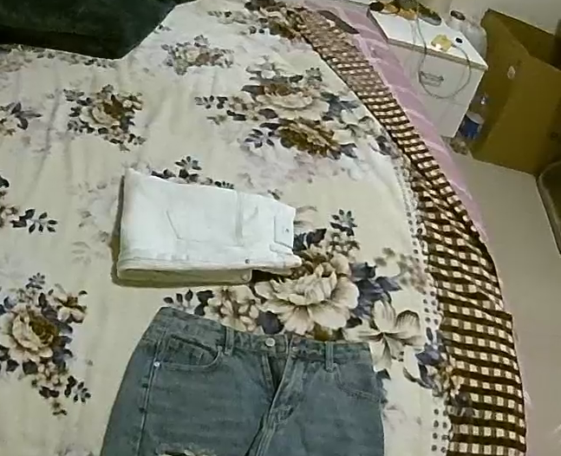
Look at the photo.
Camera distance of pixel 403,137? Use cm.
148.1 cm
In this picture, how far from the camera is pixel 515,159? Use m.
2.553 m
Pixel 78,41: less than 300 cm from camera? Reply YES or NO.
YES
